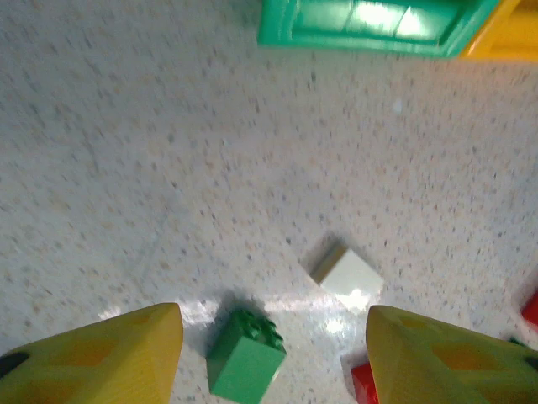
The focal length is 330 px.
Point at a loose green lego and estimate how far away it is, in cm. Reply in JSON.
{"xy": [245, 360], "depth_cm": 18.6}
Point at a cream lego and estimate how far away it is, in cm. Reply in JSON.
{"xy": [346, 275], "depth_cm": 21.3}
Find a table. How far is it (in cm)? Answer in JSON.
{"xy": [151, 167], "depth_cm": 18.8}
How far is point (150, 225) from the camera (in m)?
0.19
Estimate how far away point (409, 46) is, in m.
0.18
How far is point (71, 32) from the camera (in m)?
0.17
